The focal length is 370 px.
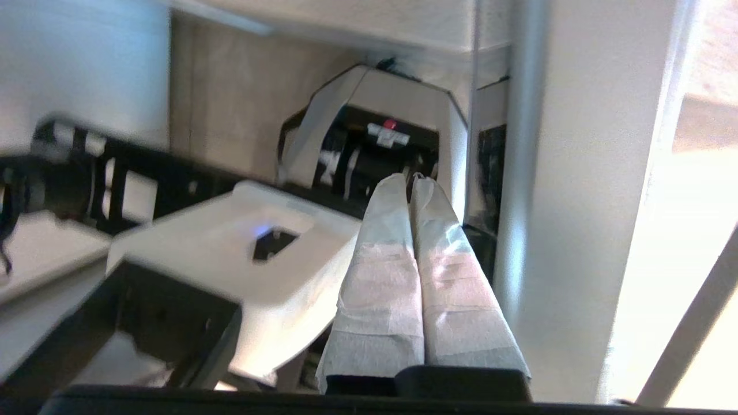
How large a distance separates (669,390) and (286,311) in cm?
43.5

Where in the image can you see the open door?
(576, 202)

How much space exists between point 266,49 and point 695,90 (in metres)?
1.086

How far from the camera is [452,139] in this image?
922mm

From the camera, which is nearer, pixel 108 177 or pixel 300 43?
pixel 108 177

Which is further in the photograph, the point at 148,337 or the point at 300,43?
the point at 300,43

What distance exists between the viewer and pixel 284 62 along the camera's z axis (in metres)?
1.137

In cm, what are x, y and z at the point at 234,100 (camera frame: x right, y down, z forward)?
(-44.8, -35.2, 121.6)

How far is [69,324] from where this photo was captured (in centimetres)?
21.3

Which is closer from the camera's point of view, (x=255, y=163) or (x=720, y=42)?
(x=720, y=42)

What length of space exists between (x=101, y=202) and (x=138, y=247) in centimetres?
31.1

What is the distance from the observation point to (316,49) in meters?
1.106

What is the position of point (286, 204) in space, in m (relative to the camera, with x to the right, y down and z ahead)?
(-0.099, -0.004, 0.440)

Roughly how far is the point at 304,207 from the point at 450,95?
0.607 m

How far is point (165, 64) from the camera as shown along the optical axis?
44.58 inches

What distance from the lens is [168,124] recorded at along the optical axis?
1250 mm

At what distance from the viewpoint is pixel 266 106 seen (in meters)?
1.198

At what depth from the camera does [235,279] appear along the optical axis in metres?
0.263
